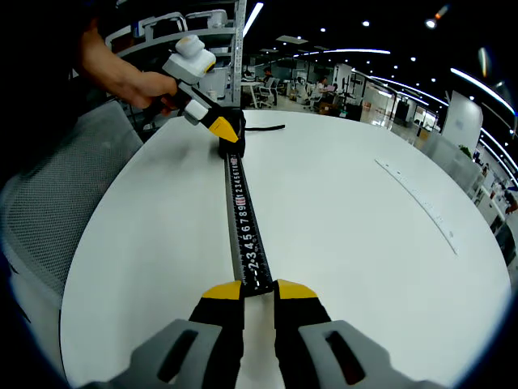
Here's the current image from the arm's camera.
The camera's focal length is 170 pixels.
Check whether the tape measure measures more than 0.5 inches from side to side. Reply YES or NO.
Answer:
YES
